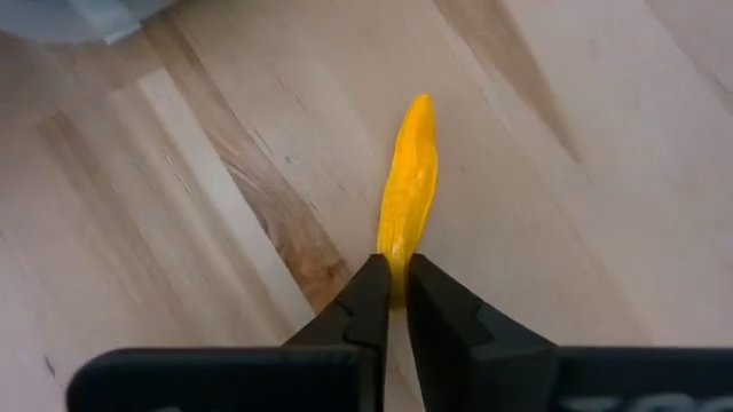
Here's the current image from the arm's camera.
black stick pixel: not found
closer one (the yellow-orange carrot stick, the point at <661, 219>): the yellow-orange carrot stick
